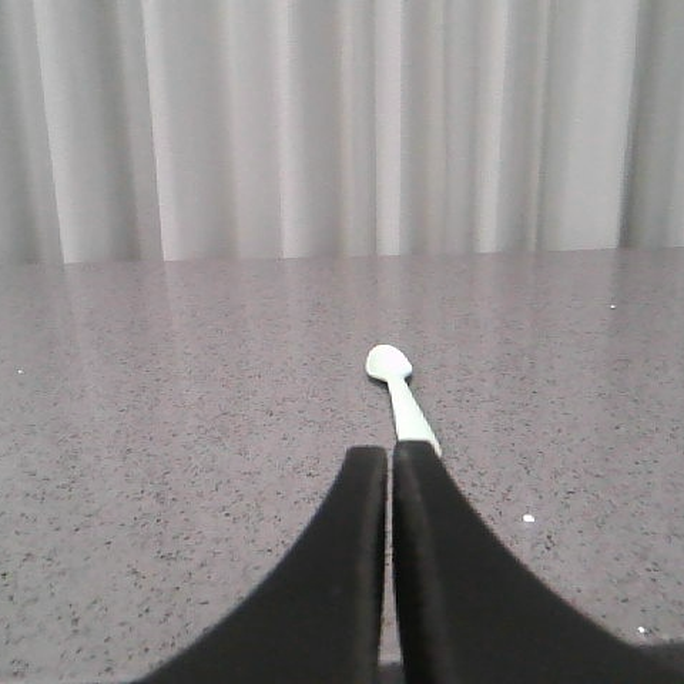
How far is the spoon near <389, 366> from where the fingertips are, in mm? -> Roughly 370 millimeters.
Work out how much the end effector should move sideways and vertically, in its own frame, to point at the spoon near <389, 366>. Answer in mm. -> Right by 9 millimeters and down by 145 millimeters.
